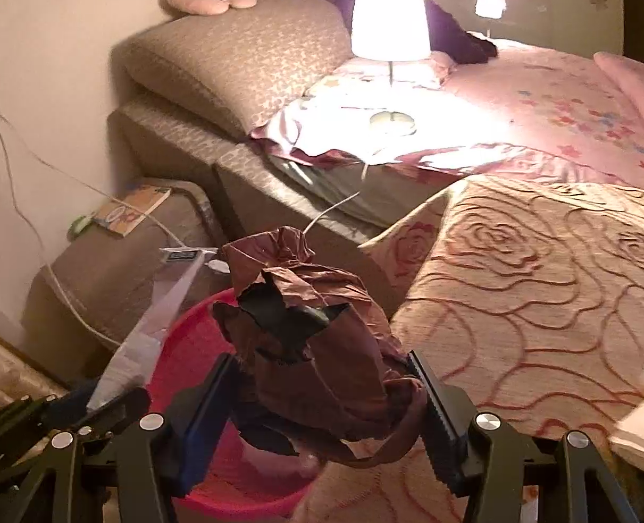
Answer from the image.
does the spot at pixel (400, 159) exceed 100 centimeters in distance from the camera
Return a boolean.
False
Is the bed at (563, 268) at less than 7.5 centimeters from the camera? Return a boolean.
False
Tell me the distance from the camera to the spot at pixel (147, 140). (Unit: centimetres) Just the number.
79.4
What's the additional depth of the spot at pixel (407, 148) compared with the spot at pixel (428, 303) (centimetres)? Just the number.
45.6
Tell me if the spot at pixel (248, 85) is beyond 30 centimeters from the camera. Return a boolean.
True
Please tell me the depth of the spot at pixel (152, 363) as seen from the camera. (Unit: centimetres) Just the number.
16.3
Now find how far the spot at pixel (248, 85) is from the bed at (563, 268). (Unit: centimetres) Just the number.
83.1
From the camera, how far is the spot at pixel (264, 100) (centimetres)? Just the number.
79.0
